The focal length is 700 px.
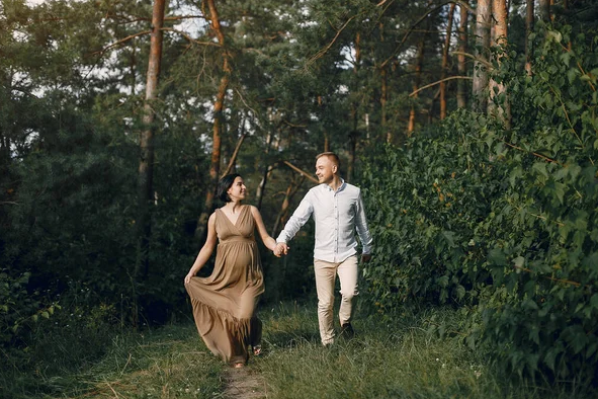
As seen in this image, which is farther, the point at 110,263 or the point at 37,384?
the point at 110,263

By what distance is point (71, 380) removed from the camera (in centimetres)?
695

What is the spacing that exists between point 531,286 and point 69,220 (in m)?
9.26

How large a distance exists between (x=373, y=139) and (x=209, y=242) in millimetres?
17291

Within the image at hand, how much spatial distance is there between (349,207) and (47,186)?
587cm

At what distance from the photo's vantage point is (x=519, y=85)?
7361 millimetres

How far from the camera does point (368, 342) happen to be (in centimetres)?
708

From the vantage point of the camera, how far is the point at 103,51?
638 inches

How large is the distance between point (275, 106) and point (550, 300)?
21124mm

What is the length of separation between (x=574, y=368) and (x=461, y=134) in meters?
4.13

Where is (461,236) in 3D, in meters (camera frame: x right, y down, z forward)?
(1.63, 0.37, 6.98)

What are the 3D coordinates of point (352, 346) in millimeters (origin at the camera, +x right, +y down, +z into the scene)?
(545, 1497, 7086)

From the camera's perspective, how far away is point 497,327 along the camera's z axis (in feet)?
16.4

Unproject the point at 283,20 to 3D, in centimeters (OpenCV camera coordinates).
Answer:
(-50, -592, 2311)

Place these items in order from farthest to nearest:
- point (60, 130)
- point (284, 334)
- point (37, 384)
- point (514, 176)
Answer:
point (60, 130) → point (284, 334) → point (37, 384) → point (514, 176)

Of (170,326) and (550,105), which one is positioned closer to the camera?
(550,105)

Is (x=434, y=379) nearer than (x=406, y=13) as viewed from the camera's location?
Yes

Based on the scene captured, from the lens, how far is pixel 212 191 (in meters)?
18.0

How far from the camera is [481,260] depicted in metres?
6.88

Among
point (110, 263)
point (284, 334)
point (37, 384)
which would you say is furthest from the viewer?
point (110, 263)

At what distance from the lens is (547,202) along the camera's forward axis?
15.6 ft

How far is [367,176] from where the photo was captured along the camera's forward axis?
11.7m

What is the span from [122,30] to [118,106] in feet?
19.1
